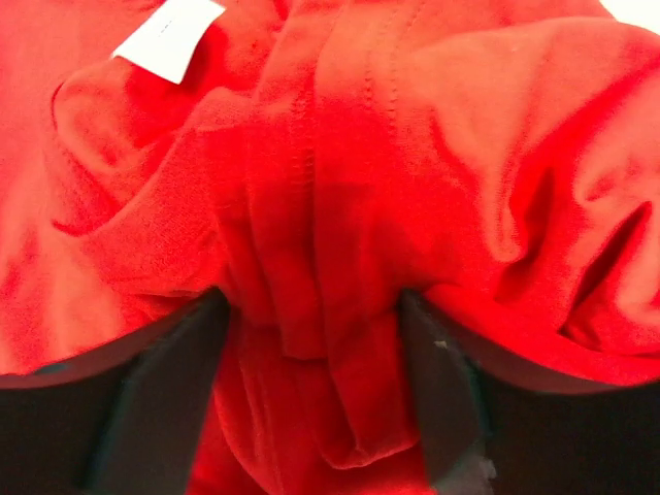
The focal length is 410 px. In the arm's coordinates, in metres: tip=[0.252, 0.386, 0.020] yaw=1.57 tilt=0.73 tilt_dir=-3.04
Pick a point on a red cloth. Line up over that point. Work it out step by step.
Red cloth: pixel (340, 108)
Where the gripper would land: (313, 298)
Gap right in the picture: about 0.013 m
Gap up in the picture: about 0.060 m
Picture right, in the arm's axes = (cos(yaw), sin(yaw)) = (cos(1.57), sin(1.57)) = (0.001, 1.000)
Picture up, in the arm's axes = (-sin(yaw), cos(yaw)) = (-1.000, 0.001)
Move = gap right * picture right + gap up * picture up = 0.013 * (0.001, 1.000) + 0.060 * (-1.000, 0.001) = (-0.060, 0.013) m
Target = tip + move = (0.252, 0.386) + (-0.060, 0.013) = (0.192, 0.399) m
Length of the move = sqrt((-0.060)^2 + 0.013^2) = 0.061 m
Lined up before the move (within 0.02 m)? 0.061 >= 0.02, so no
